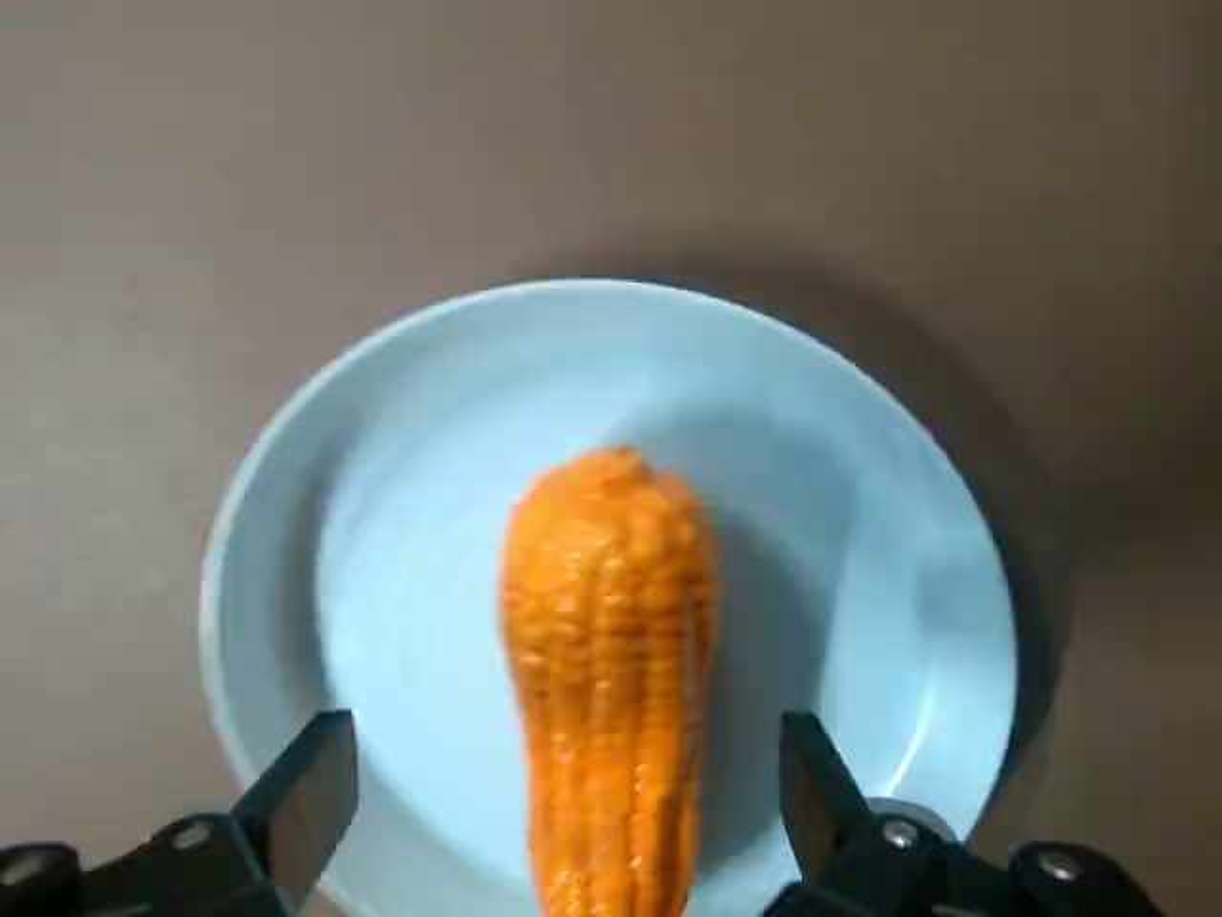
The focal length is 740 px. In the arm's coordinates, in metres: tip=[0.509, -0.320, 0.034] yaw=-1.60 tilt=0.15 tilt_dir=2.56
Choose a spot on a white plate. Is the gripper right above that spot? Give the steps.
White plate: at (354, 553)
Going straight down, the gripper lands at: (573, 720)
Offset right in the picture ≈ -0.058 m
Offset up in the picture ≈ 0.025 m
Picture right, in the arm's axes = (cos(yaw), sin(yaw)) = (cos(-1.60), sin(-1.60)) = (-0.029, -1.000)
Picture up, in the arm's axes = (-sin(yaw), cos(yaw)) = (1.000, -0.029)
Move = offset right × picture right + offset up × picture up = -0.058 × (-0.029, -1.000) + 0.025 × (1.000, -0.029) = (0.027, 0.057) m
Goal = tip + move = (0.509, -0.320) + (0.027, 0.057) = (0.536, -0.263) m
Length of the move = √(0.027² + 0.057²) = 0.063 m
Lined up (within 0.02 m)? 0.063 ≥ 0.02, so no
